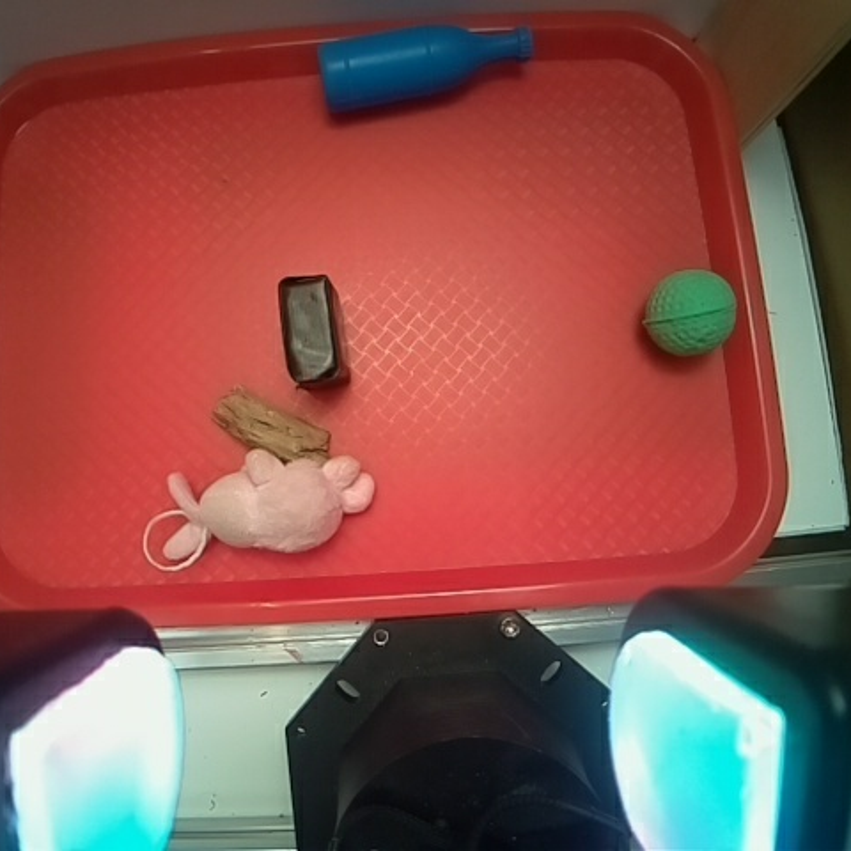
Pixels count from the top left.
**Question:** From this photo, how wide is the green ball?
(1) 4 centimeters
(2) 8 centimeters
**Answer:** 1

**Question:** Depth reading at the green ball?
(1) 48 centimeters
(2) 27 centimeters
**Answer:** 2

